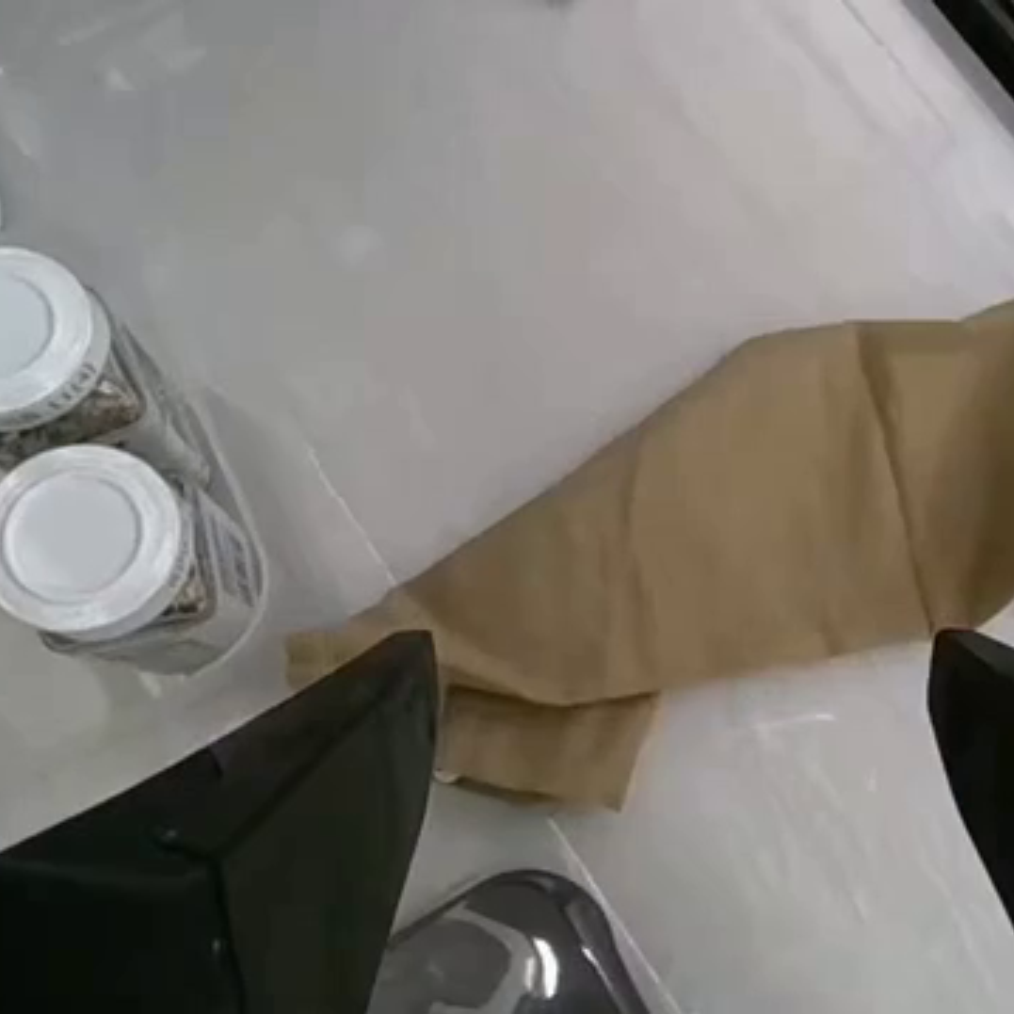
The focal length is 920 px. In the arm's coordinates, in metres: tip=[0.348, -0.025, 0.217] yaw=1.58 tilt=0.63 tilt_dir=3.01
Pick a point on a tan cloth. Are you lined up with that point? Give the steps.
Tan cloth: at (874, 523)
Where the gripper would land if lowered vertically: (573, 726)
Error right in the image ≈ 0.114 m
Error up in the image ≈ 0.075 m
Image right, in the arm's axes = (cos(yaw), sin(yaw)) = (cos(1.58), sin(1.58)) = (-0.009, 1.000)
Image up, in the arm's axes = (-sin(yaw), cos(yaw)) = (-1.000, -0.009)
Move = error right · image right + error up · image up = 0.114 · (-0.009, 1.000) + 0.075 · (-1.000, -0.009) = (-0.076, 0.113) m
Target = tip + move = (0.348, -0.025) + (-0.076, 0.113) = (0.272, 0.088) m
Distance to move = √((-0.076)² + 0.113²) = 0.136 m
Lined up (within 0.02 m)? 0.136 ≥ 0.02, so no
